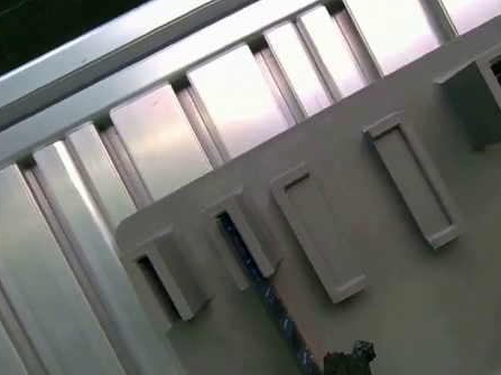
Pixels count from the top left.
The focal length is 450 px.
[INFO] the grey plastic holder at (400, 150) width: 1.8 centimetres.
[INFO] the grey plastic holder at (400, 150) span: 5.8 centimetres.
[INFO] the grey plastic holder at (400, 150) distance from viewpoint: 18.8 centimetres.
